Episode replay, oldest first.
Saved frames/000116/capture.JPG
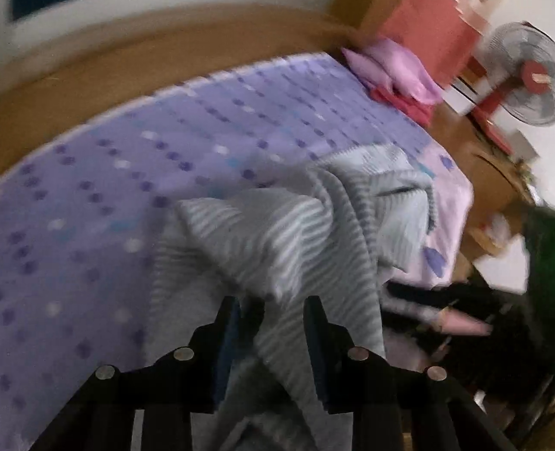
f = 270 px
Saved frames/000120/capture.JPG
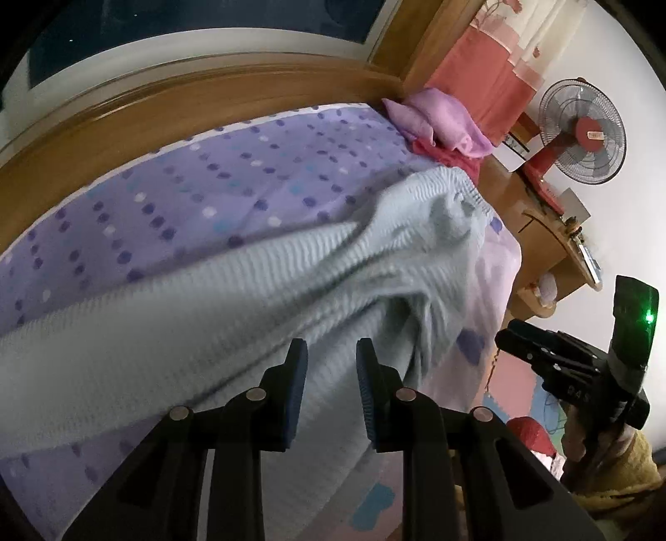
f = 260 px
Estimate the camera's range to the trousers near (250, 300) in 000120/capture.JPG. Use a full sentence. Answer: The distance between the lens and the trousers near (250, 300) in 000120/capture.JPG is 171mm.
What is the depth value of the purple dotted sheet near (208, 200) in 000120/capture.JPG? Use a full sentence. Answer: The distance from the camera to the purple dotted sheet near (208, 200) in 000120/capture.JPG is 202mm.
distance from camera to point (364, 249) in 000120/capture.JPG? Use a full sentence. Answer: The z-distance from the camera to point (364, 249) in 000120/capture.JPG is 207mm.
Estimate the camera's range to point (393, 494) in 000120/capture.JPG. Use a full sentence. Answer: Point (393, 494) in 000120/capture.JPG appears at a camera distance of 133mm.
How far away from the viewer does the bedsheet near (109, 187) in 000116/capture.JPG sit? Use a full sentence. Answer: The z-distance from the camera to the bedsheet near (109, 187) in 000116/capture.JPG is 189mm.
